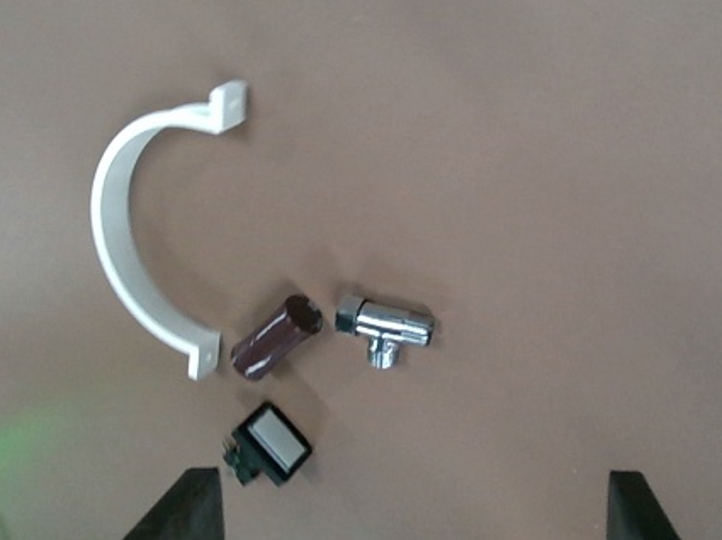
the white curved clip located at (x=196, y=340) z-depth = 441 mm
the white curved clip located at (x=196, y=340) sideways correction = Left: 164 mm
